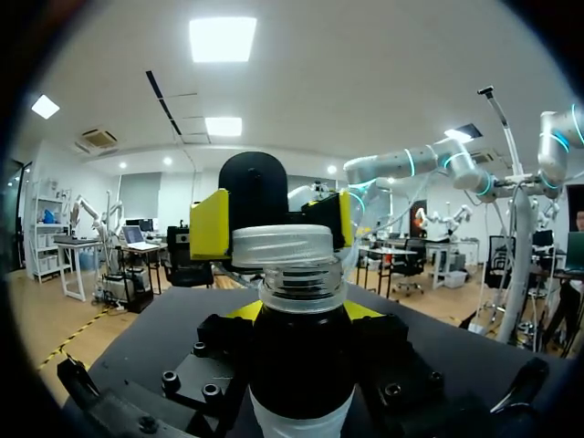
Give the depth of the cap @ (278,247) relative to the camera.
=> around 0.08 meters
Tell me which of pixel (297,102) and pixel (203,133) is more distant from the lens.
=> pixel (203,133)
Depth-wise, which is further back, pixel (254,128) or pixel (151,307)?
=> pixel (254,128)
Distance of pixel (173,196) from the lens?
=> around 3.14 meters
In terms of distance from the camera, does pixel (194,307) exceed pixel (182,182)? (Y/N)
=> N
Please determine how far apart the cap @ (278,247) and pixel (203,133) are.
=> around 2.76 meters
